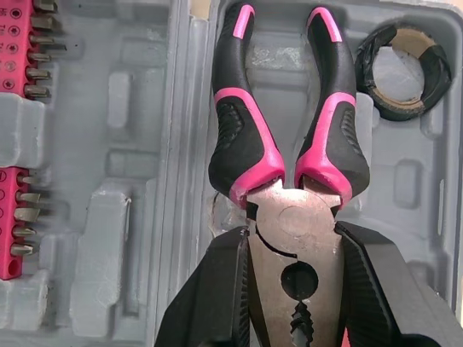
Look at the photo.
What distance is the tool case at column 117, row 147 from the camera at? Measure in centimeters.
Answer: 15.4 centimeters.
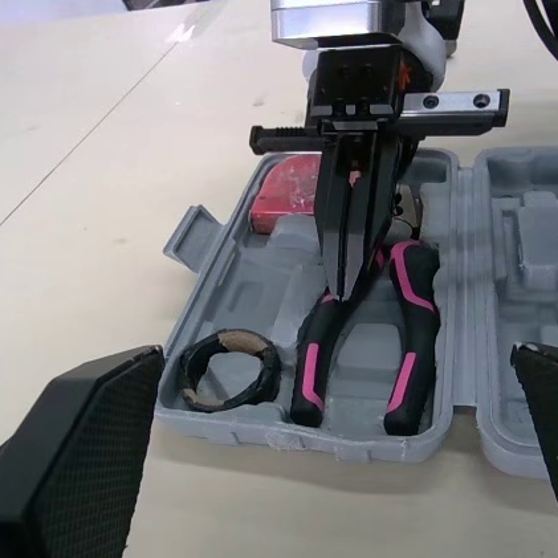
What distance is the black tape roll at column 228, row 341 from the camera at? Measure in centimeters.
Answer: 22.4 centimeters.
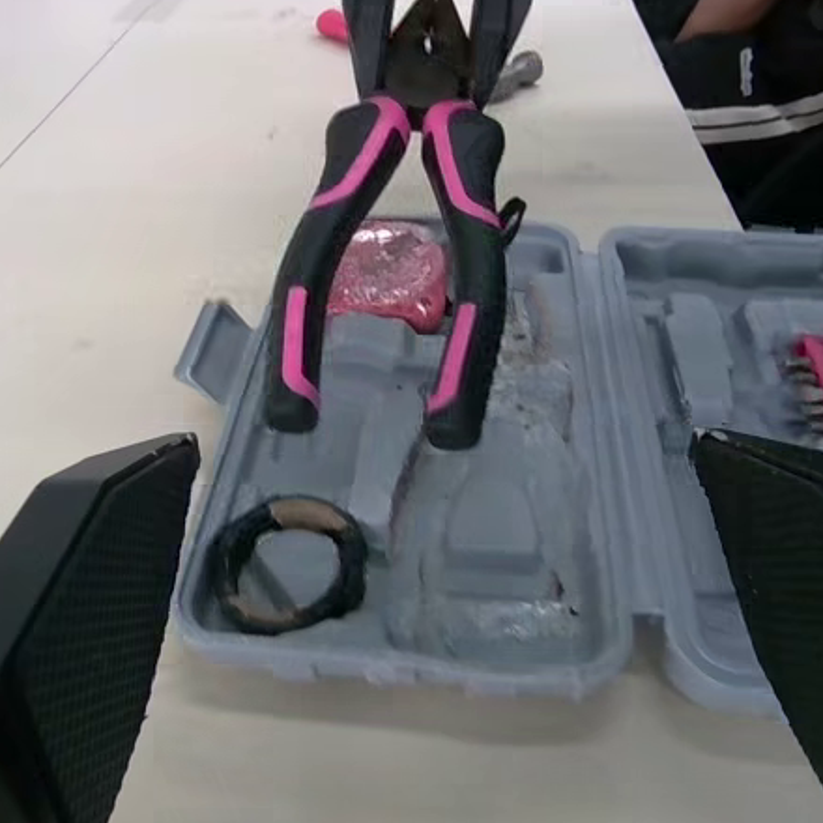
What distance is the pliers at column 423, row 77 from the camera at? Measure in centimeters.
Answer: 21.0 centimeters.
